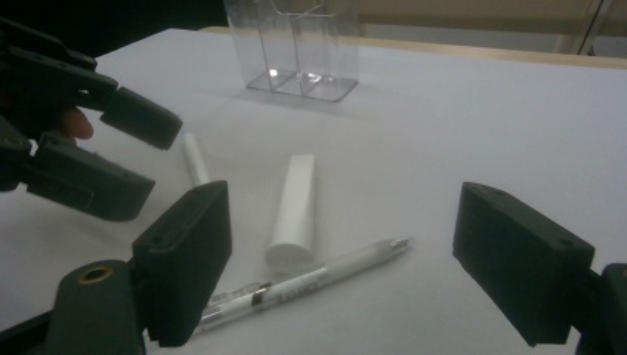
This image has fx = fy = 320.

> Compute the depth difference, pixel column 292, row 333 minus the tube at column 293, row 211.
around -0.03 meters
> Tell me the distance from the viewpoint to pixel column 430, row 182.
around 0.23 meters
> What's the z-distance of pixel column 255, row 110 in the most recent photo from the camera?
around 0.34 meters
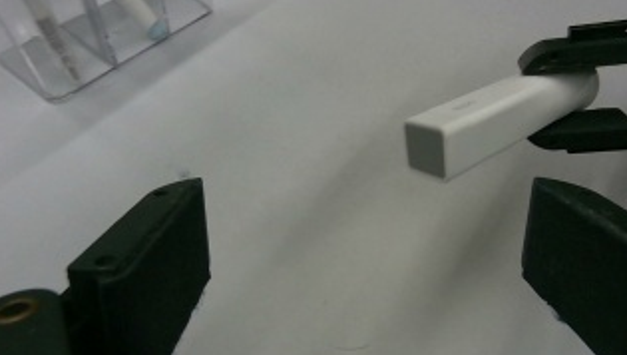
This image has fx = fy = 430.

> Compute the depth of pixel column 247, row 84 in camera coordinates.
around 0.27 meters
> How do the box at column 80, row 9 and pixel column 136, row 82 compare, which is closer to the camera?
the box at column 80, row 9
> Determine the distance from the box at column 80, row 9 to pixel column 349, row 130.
around 0.16 meters
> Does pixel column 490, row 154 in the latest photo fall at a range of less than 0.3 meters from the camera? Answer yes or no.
yes
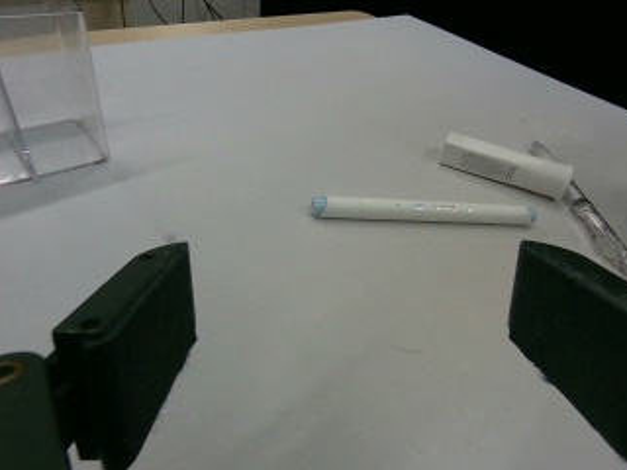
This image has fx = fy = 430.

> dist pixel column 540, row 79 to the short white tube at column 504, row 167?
around 0.28 meters
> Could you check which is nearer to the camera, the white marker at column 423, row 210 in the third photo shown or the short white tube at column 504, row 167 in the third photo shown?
the white marker
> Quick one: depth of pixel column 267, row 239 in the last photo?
around 0.23 meters
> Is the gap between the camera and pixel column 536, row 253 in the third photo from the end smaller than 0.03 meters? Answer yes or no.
no
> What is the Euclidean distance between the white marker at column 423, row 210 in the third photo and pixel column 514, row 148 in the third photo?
around 0.16 meters
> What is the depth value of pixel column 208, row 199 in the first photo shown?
around 0.08 meters
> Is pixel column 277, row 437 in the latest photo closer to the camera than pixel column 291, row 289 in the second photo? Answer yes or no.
yes
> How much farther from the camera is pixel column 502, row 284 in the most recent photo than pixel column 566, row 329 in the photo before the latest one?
0.03 meters
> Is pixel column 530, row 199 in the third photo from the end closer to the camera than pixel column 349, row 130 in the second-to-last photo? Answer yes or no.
yes
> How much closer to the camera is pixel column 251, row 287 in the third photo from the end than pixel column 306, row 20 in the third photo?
0.43 meters
